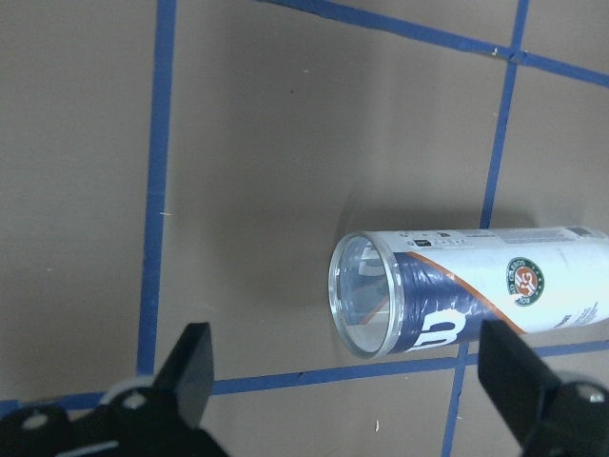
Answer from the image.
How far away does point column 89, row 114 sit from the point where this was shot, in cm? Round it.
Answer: 23 cm
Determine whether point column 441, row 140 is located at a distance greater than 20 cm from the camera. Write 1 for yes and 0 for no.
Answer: 1
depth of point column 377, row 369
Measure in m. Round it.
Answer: 0.33 m
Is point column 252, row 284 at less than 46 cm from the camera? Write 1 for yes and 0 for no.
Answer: 1
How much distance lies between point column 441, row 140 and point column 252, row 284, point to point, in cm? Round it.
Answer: 16 cm
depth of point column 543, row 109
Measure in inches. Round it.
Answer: 14 in
